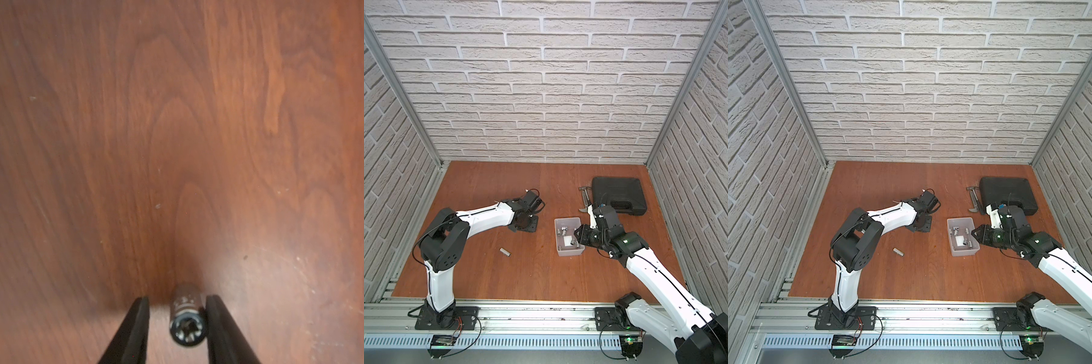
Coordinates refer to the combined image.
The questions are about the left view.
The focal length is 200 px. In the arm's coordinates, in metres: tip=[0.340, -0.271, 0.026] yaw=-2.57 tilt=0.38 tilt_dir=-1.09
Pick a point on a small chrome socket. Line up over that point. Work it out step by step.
Small chrome socket: at (189, 324)
Going straight down, the gripper lands at: (179, 302)
Gap right in the image: about 0.003 m
Gap up in the image: about -0.002 m
Image right, in the arm's axes = (cos(yaw), sin(yaw)) = (cos(-2.57), sin(-2.57)) = (-0.841, -0.541)
Image up, in the arm's axes = (-sin(yaw), cos(yaw)) = (0.541, -0.841)
Move = gap right * image right + gap up * image up = 0.003 * (-0.841, -0.541) + (-0.002) * (0.541, -0.841) = (-0.004, 0.000) m
Target = tip + move = (0.340, -0.271) + (-0.004, 0.000) = (0.336, -0.271) m
Distance to move = sqrt((-0.004)^2 + 0.000^2) = 0.004 m
Lined up to begin with (within 0.02 m)? 0.004 < 0.02, so yes
